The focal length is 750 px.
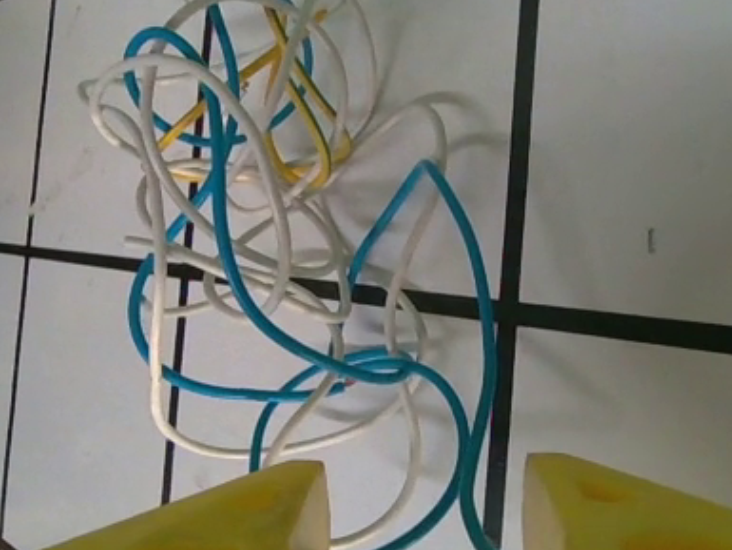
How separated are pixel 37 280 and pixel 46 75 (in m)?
0.07

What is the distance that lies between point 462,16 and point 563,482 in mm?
90

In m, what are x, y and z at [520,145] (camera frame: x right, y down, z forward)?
(0.027, -0.022, 0.128)

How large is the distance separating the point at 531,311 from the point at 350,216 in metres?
0.05

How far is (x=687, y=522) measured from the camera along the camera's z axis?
0.236 feet

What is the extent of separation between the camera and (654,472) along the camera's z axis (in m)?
0.11

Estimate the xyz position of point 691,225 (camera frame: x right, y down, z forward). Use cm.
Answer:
(4.7, -0.7, 10.7)

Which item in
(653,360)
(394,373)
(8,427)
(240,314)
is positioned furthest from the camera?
(8,427)

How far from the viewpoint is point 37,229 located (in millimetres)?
264

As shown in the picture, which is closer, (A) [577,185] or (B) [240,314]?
(A) [577,185]

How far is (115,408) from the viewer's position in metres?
0.22

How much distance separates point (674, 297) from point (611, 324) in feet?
0.04

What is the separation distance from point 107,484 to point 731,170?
187mm

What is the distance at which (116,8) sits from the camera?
9.14 inches

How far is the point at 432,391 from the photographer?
140 millimetres

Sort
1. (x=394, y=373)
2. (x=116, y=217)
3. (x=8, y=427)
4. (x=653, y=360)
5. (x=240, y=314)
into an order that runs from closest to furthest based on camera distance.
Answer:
1. (x=653, y=360)
2. (x=394, y=373)
3. (x=240, y=314)
4. (x=116, y=217)
5. (x=8, y=427)

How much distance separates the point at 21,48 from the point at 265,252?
0.562ft

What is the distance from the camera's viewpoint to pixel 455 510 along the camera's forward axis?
0.13 metres

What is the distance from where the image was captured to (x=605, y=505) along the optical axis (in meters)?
0.08

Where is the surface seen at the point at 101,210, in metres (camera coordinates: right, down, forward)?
(-0.080, -0.020, 0.232)

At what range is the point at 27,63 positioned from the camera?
0.28 metres

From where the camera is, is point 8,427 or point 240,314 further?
point 8,427

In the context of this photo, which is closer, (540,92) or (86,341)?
(540,92)
